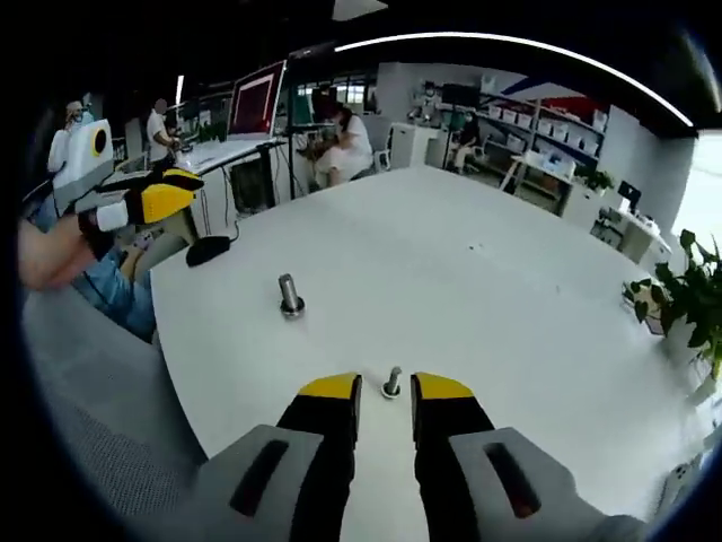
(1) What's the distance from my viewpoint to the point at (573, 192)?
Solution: 1.934 metres.
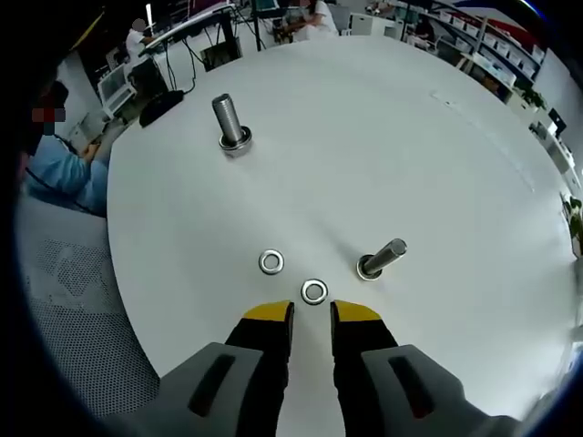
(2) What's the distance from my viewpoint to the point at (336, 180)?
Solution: 0.173 metres.
